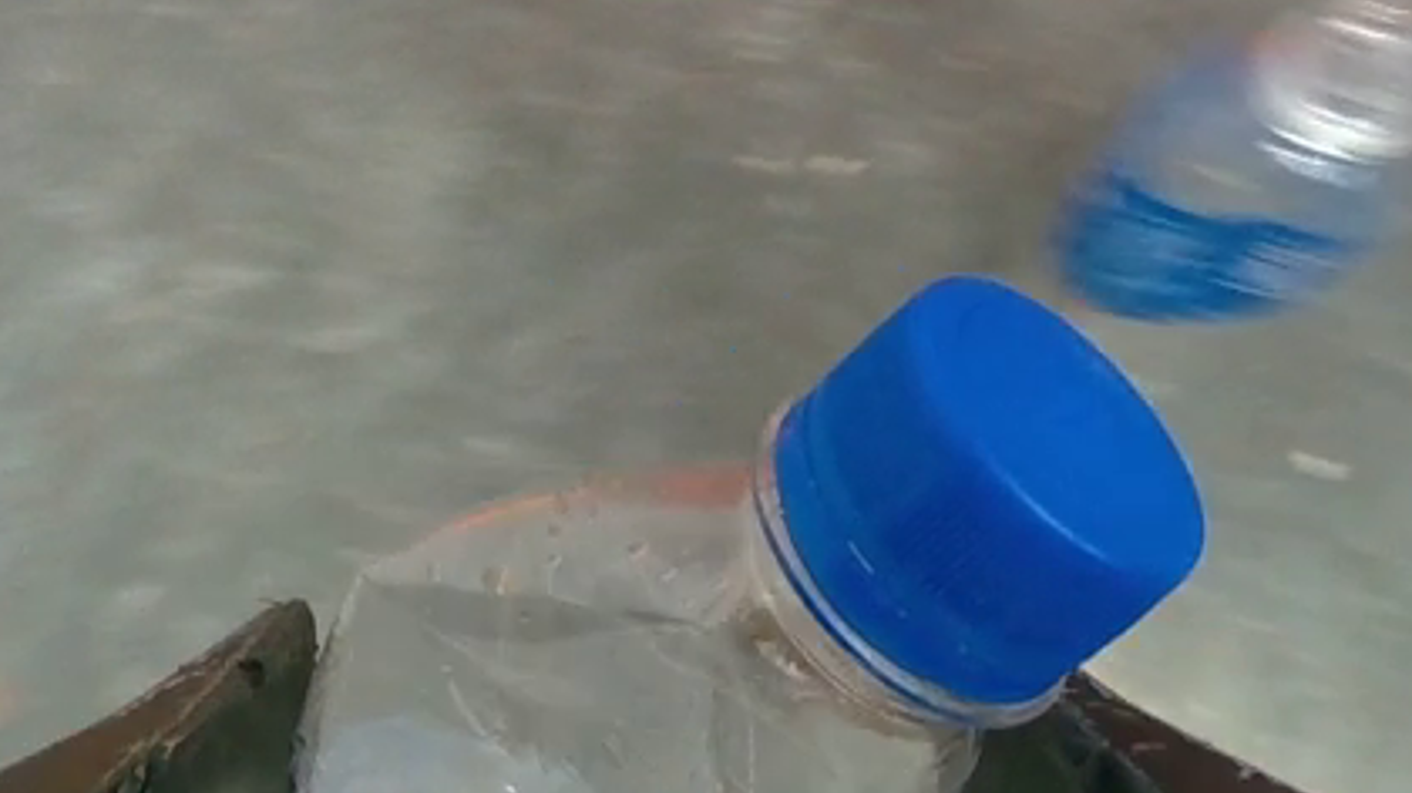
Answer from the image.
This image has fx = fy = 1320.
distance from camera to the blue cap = 9.0 cm.
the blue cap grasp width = 2.9 cm.
